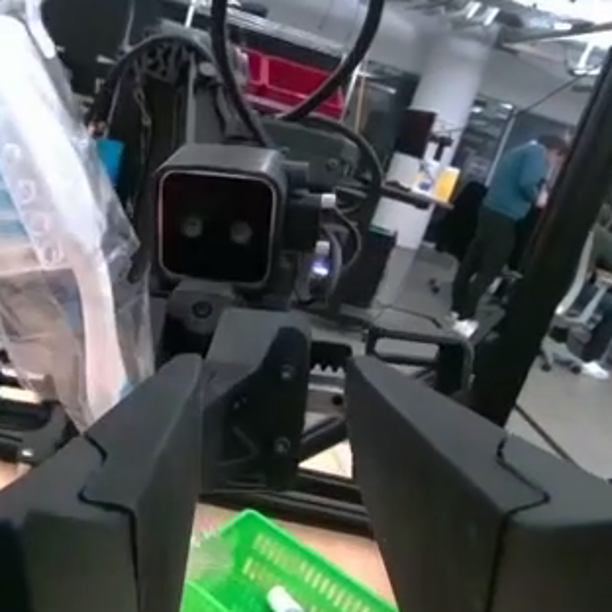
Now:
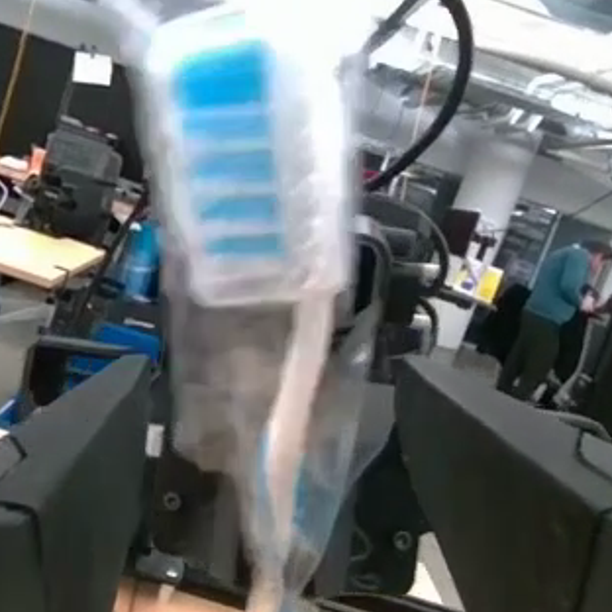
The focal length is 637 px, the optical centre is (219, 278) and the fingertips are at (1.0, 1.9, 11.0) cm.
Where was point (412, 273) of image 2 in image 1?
[312, 204]
